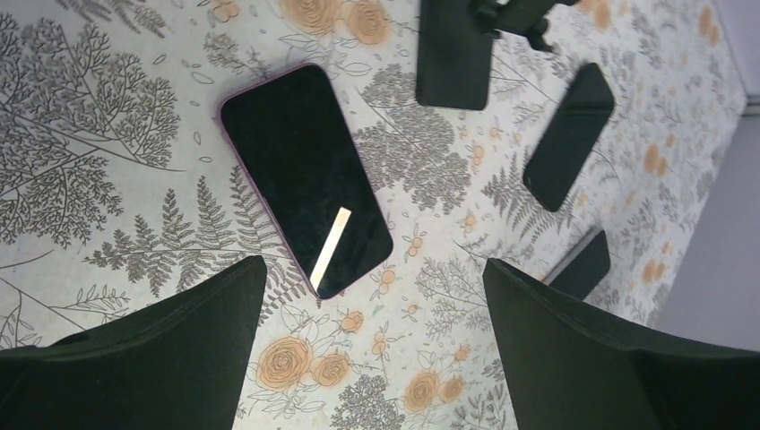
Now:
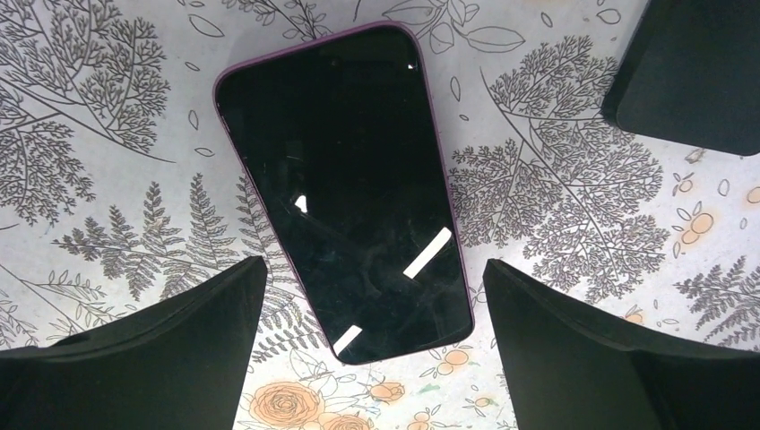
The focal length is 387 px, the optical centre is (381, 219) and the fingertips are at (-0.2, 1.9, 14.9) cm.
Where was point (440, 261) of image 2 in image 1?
[364, 200]
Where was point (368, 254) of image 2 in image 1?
[323, 205]
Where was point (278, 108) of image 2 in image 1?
[257, 118]
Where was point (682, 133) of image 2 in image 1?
[452, 103]
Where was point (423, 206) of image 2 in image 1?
[347, 165]
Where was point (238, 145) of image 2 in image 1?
[236, 145]
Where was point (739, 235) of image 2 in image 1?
[496, 155]
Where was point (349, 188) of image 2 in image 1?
[304, 161]
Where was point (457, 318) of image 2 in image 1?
[381, 238]
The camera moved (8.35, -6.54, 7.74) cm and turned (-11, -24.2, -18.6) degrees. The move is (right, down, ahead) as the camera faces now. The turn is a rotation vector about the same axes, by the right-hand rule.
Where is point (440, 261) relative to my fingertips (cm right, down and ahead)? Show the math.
In image 1: (364, 200)
Lens distortion: small
Corrected for the turn = (364, 200) rotated by (11, 24.2, 18.6) degrees = (556, 143)
Shift in y = 143 - 261 = -118 px
Pixels from centre = 143 - 219 = -76 px
Depth = (focal length · move down - pixels from centre · move ahead) / shift = (387 · (-6.54) - (-76) · 7.74) / (-118) = (-2530.98 - (-588.24)) / (-118) = -1942.74 / (-118) = 16.5 cm
Right of the camera = (x - centre x) · depth / focal length = (440 - 381) · 16.5 / 387 = 2.5 cm
Down from the camera = (y - centre y) · depth / focal length = (261 - 219) · 16.5 / 387 = 1.8 cm
From the fingertips = (right, down, depth) - fingertips = (2.5, 1.8, 16.5) - (-0.2, 1.9, 14.9) = (2.7, -0.1, 1.6) cm
Is that point where the fingertips would close? maybe
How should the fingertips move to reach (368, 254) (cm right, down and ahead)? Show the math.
In image 1: (323, 205)
Lens distortion: small
Corrected for the turn = (323, 205) rotated by (11, 24.2, 18.6) degrees = (509, 136)
Shift in x = 509 - 368 = 141 px
Pixels from centre = 509 - 381 = 128 px
Depth = (focal length · move right - pixels from centre · move ahead) / shift = (387 · 8.35 - 128 · 7.74) / 141 = (3231.45 - 990.72) / 141 = 2240.73 / 141 = 15.9 cm
Right of the camera = (x - centre x) · depth / focal length = (368 - 381) · 15.9 / 387 = -0.5 cm
Down from the camera = (y - centre y) · depth / focal length = (254 - 219) · 15.9 / 387 = 1.4 cm
From the fingertips = (right, down, depth) - fingertips = (-0.5, 1.4, 15.9) - (-0.2, 1.9, 14.9) = (-0.3, -0.5, 1.0) cm
Is that point where the fingertips would close? maybe
